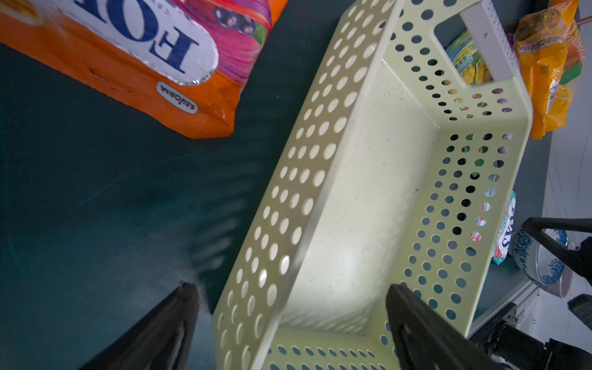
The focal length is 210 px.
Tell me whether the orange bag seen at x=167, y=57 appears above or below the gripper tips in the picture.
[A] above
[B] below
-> A
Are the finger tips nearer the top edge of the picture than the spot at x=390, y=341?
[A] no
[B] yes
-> B
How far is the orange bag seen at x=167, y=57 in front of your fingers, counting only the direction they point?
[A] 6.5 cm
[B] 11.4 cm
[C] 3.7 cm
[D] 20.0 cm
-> A
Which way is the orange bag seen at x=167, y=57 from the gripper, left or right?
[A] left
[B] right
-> A
